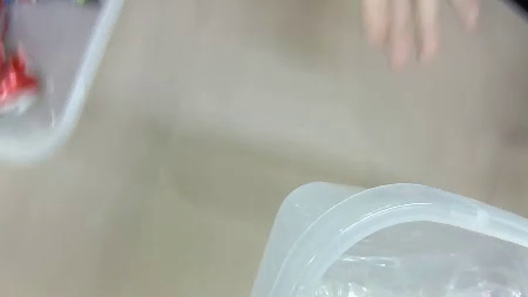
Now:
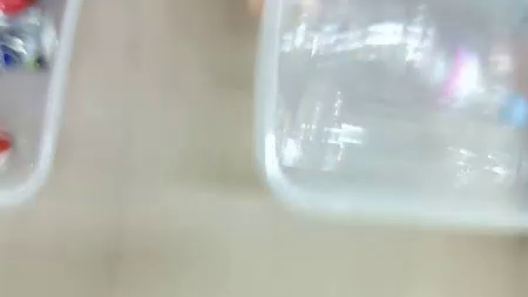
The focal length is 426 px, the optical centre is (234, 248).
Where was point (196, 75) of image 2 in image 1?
[267, 48]
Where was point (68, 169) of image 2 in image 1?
[99, 126]
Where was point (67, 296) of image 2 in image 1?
[70, 272]
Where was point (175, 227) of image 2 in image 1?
[210, 216]
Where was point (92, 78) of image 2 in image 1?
[146, 26]
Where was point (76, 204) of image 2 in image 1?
[101, 169]
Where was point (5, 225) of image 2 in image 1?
[13, 178]
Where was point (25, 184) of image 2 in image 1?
[45, 135]
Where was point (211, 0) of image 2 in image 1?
out of view
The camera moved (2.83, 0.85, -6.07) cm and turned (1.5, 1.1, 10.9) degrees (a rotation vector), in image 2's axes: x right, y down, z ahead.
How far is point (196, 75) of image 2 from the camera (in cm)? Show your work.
Match in image 1: (267, 48)
Lens distortion: too large to triangulate
Estimated depth ≈ 40.4 cm
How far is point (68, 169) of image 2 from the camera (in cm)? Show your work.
Match in image 1: (99, 126)
Lens distortion: too large to triangulate
Estimated depth ≈ 39.1 cm
